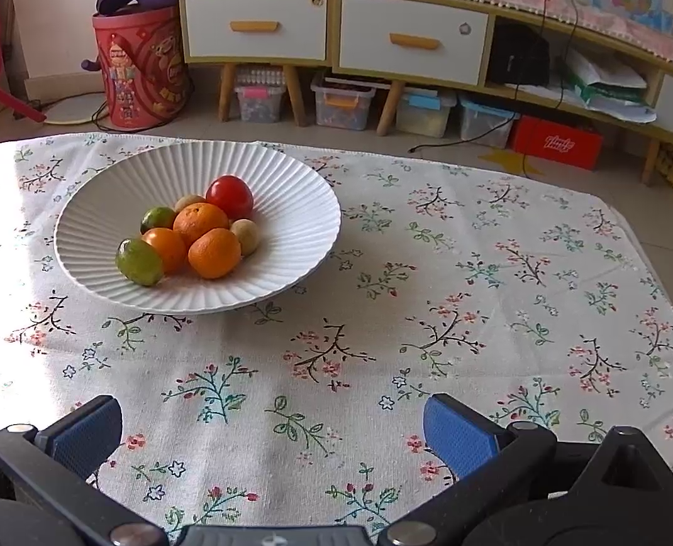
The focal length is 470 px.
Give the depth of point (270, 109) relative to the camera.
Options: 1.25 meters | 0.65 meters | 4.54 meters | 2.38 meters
1.25 meters
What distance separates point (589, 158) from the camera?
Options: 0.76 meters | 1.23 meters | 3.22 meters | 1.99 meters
1.23 meters
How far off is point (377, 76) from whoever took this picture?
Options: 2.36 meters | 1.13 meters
1.13 meters
